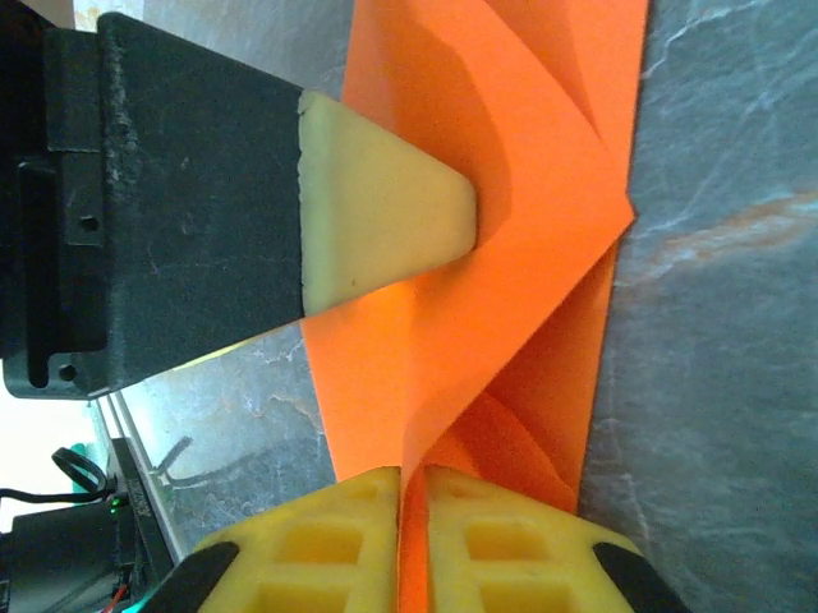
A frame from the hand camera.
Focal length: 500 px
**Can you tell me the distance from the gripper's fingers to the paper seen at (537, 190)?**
Roughly 5.9 cm

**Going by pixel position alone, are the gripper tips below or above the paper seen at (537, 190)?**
Below

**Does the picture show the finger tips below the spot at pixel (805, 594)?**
No

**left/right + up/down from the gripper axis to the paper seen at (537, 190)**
Right by 2.1 cm / up by 5.2 cm

